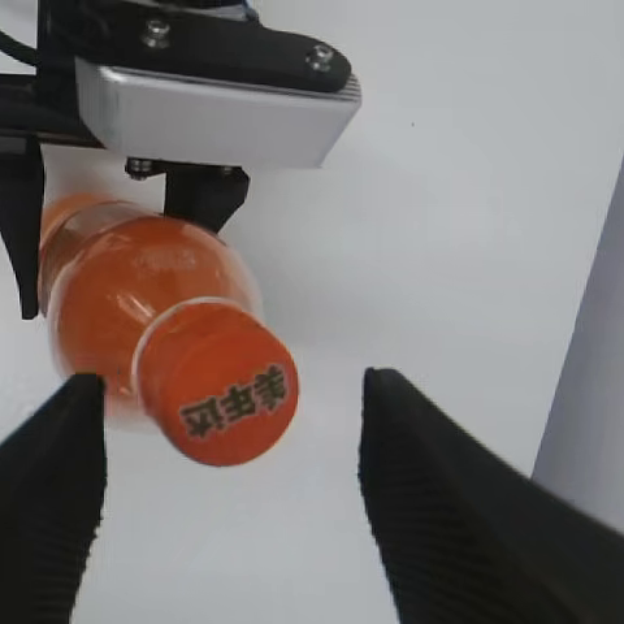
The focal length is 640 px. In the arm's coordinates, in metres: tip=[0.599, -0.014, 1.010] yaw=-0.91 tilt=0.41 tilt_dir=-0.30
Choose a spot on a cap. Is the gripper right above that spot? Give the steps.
Cap: pixel (219, 395)
Where the gripper would land: (237, 420)
Error right in the image ≈ -0.004 m
Error up in the image ≈ 0.005 m
Image right, in the arm's axes = (cos(yaw), sin(yaw)) = (cos(-0.91), sin(-0.91)) = (0.614, -0.790)
Image up, in the arm's axes = (-sin(yaw), cos(yaw)) = (0.790, 0.614)
Move = error right × image right + error up × image up = -0.004 × (0.614, -0.790) + 0.005 × (0.790, 0.614) = (0.001, 0.006) m
New position = tip + move = (0.599, -0.014) + (0.001, 0.006) = (0.600, -0.008) m
Distance to move = √(0.001² + 0.006²) = 0.006 m
Lined up (within 0.02 m)? 0.006 < 0.02, so yes
